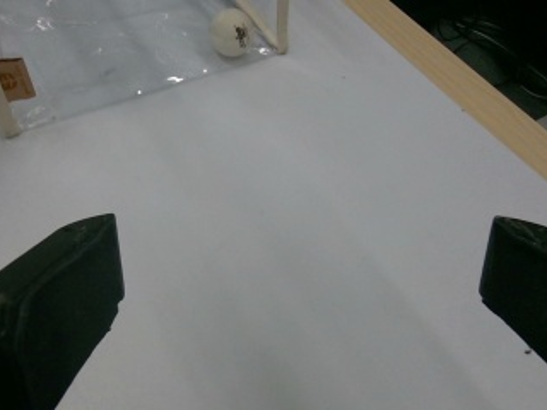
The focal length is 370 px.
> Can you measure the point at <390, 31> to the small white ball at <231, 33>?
That's roughly 21.9 centimetres.
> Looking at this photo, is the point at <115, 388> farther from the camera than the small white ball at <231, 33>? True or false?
False
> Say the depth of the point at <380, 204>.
Estimated at 28.3 centimetres.
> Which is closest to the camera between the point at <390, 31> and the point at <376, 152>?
Looks like the point at <376, 152>.
